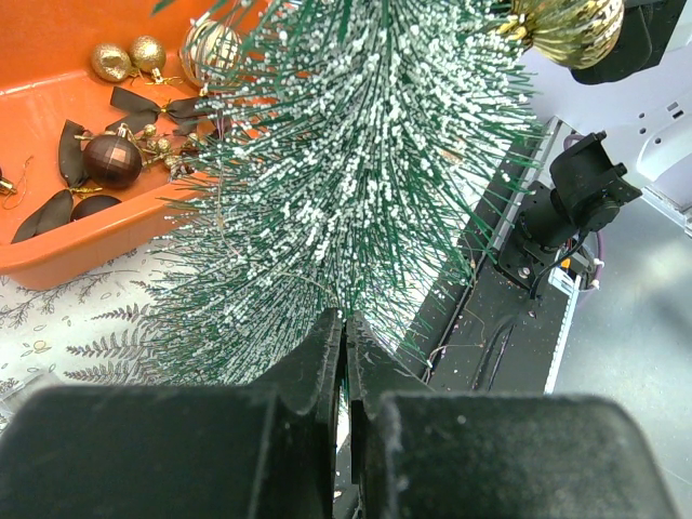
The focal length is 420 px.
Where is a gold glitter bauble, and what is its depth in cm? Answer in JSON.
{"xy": [111, 64], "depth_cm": 43.9}
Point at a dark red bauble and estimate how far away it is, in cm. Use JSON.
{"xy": [111, 157], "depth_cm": 37.1}
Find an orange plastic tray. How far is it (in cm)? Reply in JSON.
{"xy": [49, 85], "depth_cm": 43.0}
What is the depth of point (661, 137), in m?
0.41
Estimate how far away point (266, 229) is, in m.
0.14
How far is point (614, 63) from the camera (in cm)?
27.4
